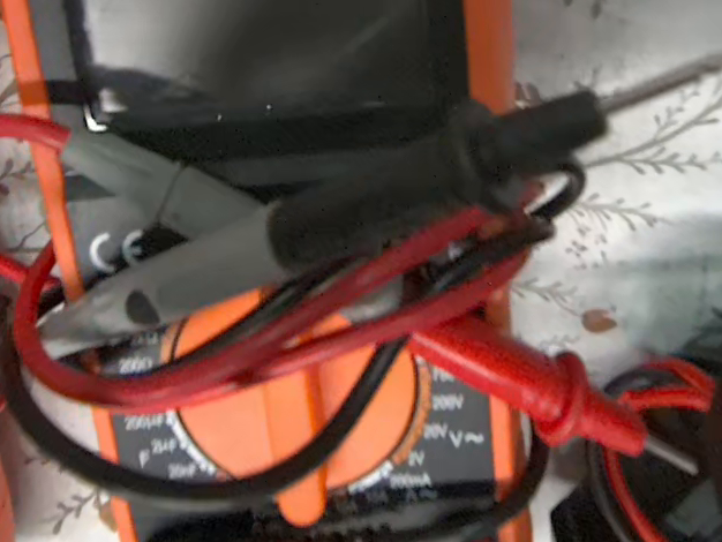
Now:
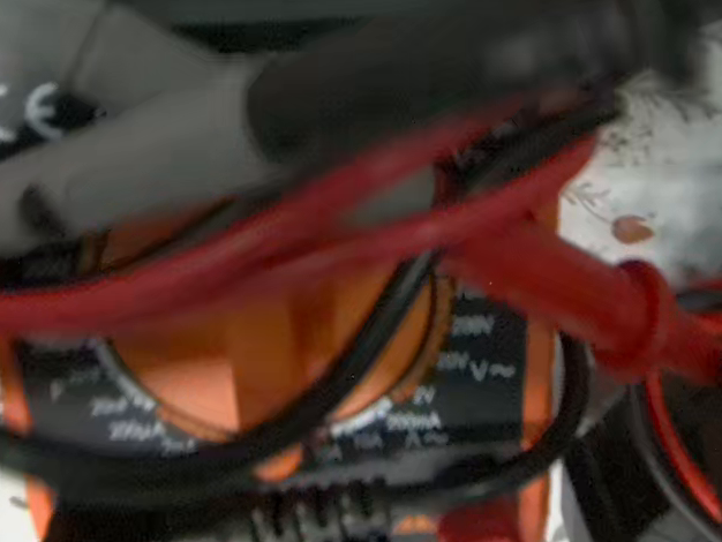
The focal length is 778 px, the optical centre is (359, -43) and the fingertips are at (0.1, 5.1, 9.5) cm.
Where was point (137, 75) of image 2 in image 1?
[202, 216]
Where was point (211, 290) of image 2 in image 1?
[249, 373]
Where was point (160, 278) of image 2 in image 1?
[212, 365]
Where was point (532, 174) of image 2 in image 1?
[474, 281]
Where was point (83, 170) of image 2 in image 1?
[160, 283]
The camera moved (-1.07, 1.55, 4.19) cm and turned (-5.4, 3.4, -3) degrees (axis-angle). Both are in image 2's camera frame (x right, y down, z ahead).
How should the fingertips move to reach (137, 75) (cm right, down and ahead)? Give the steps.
Match in image 1: (202, 216)
Lens distortion: small, but non-square pixels can throw off triangulation
Estimated depth: about 8.3 cm
Right of the camera = (x - centre x) * depth / focal length = (137 - 359) * 8.3 / 778 = -2.4 cm
Down from the camera = (y - centre y) * depth / focal length = (75 - (-43)) * 8.3 / 778 = 1.3 cm
From the fingertips = (right, down, depth) - fingertips = (-2.4, 1.3, 8.3) - (0.1, 5.1, 9.5) = (-2.5, -3.8, -1.2) cm
Between the fingers? no
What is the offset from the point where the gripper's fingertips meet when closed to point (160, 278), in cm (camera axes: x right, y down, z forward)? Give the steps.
Match in image 1: (212, 365)
Lens distortion: small
Without the rotation = (212, 365) rotated by (5.4, -3.4, 3) degrees = (152, 271)
Parallax in x = 152 - 160 = -8 px, too small to triangulate
Estimated depth: about 7.8 cm
Right of the camera: about -2.0 cm
Down from the camera: about 3.0 cm
From the fingertips = (right, down, depth) - fingertips = (-2.0, 3.0, 7.8) - (0.1, 5.1, 9.5) = (-2.1, -2.1, -1.7) cm
Between the fingers? no
